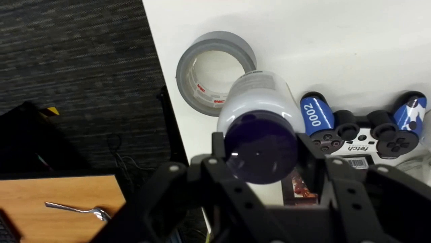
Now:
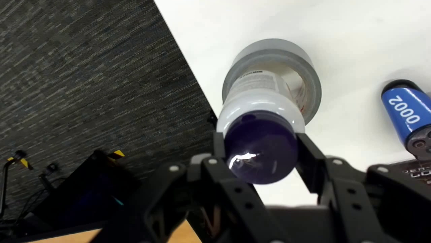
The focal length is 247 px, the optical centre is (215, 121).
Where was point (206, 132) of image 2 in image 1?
[153, 108]
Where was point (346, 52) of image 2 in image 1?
[283, 60]
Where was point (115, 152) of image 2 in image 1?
[49, 108]
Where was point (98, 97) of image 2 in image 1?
[41, 44]
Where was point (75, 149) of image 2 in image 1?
[0, 95]
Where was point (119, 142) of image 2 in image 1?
[56, 98]
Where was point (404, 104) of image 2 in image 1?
[313, 111]
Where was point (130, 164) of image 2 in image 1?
[64, 124]
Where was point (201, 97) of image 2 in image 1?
[155, 73]
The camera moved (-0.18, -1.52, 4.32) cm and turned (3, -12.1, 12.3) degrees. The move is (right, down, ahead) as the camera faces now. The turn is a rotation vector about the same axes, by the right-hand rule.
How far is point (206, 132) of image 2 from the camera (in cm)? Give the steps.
Match in image 1: (153, 108)
Lens distortion: small
With the camera's turn undone = (153, 108) rotated by (-3, 12.1, -12.3) degrees = (206, 129)
Shift in y = 129 - 132 = -3 px, too small to triangulate
Estimated depth ≈ 130.0 cm
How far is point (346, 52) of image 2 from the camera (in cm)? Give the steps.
Match in image 1: (283, 60)
Lens distortion: small
With the camera's turn undone = (283, 60) rotated by (-3, 12.1, -12.3) degrees = (327, 50)
Shift in x = 327 - 346 = -19 px
Pixels from centre = 327 - 215 = 112 px
Depth = (focal length × move right - pixels from centre × move ahead) / shift = (247 × (-0.18) - 112 × 4.32) / (-19) = (-44.46 - 483.84) / (-19) = -528.3 / (-19) = 27.8 cm
